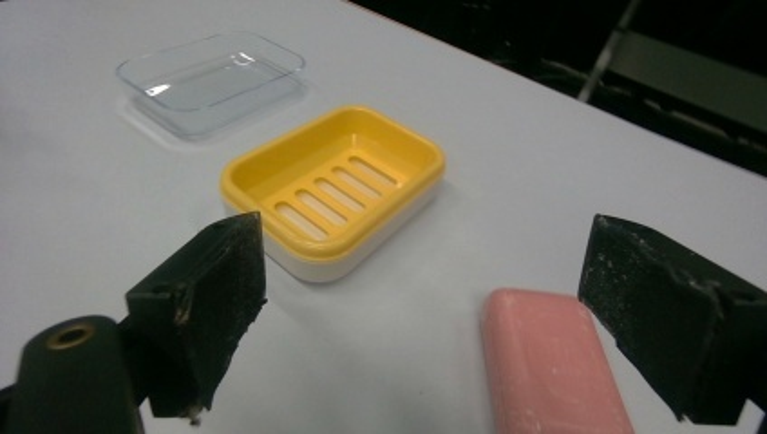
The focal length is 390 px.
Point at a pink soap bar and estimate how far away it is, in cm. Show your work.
Location: (550, 375)
Endpoints: (487, 361), (606, 361)
Size in the image = 606 - 487 = 119 px
True size ≈ 5.4 cm
Distance from the camera = focal length × true size / size in the image = 390 × 5.4 / 119 = 17.7 cm
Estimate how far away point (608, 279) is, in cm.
8.2
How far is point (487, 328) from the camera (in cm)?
20.0
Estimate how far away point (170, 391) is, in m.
0.063
